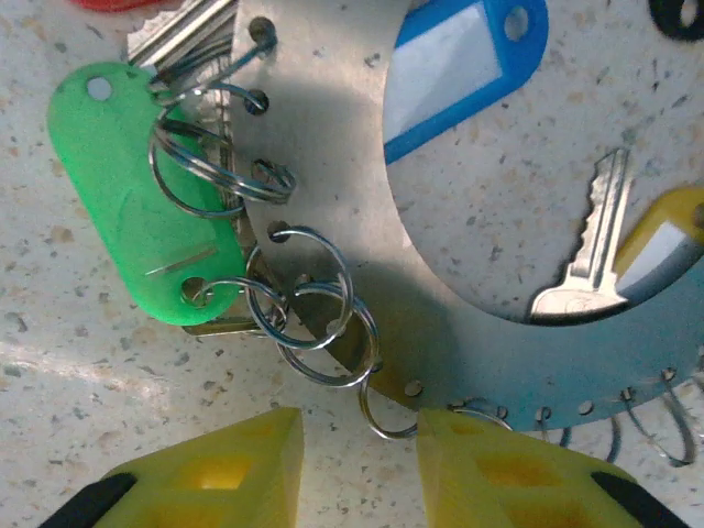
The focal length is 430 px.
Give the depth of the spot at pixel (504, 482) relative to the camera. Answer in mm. It's 72 mm away.
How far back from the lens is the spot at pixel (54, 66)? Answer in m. About 0.07 m.
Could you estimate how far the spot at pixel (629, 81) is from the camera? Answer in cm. The spot at pixel (629, 81) sits about 9 cm away.
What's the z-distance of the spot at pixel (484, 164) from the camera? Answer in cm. Looks like 9 cm.
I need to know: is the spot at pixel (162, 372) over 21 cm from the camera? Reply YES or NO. NO.
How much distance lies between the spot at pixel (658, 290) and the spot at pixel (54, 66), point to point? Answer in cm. About 14 cm, straight-line.
